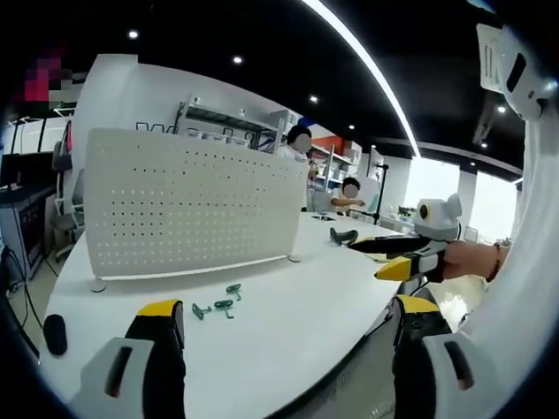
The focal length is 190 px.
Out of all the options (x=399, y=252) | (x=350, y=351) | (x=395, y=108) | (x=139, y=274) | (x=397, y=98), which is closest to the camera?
(x=399, y=252)

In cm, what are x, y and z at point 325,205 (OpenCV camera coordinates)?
(60.2, -5.3, 238.1)

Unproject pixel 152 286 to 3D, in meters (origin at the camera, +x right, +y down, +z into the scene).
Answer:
(-0.323, 0.192, 0.363)

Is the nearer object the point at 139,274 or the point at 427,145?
the point at 139,274

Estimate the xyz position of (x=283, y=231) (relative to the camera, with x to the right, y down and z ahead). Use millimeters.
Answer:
(15, 80, 693)

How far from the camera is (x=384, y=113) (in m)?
3.326

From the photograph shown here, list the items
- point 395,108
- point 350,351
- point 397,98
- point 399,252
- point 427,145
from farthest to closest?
1. point 427,145
2. point 395,108
3. point 397,98
4. point 350,351
5. point 399,252

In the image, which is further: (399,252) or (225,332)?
(225,332)

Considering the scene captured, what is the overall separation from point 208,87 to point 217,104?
34.4 centimetres

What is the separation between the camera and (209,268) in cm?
51.8

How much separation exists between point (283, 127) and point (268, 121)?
558 mm

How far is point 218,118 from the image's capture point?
2.384 m

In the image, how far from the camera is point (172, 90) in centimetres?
202.7

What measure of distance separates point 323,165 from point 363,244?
162.71 inches

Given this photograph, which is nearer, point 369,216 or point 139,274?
point 139,274

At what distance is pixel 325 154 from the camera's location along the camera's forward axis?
396.2 centimetres

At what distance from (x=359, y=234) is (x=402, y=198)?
4.472 meters

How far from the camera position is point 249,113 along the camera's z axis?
303.7 cm

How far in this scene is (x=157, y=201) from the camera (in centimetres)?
38.3

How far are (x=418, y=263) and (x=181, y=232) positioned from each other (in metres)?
0.508

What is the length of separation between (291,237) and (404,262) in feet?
1.821

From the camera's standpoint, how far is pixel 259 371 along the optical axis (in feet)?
0.724

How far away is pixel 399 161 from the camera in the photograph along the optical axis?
478.2cm
